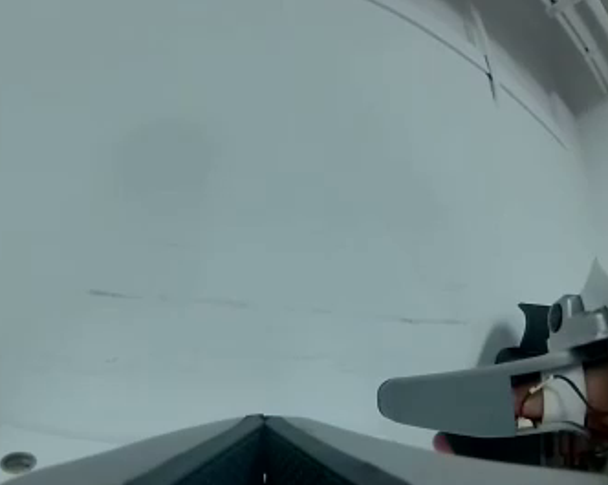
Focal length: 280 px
[request] I want to know how far the surface at (138, 401) is from the camera. In millimeters, please.
[reply] 431 millimeters
[request] The surface at (200, 290) closer than 200 millimeters to the lens? (yes/no)
[reply] no
[request] Let me check the distance from the surface at (319, 317) to the surface at (200, 290). In millimeters, please.
[reply] 272 millimeters
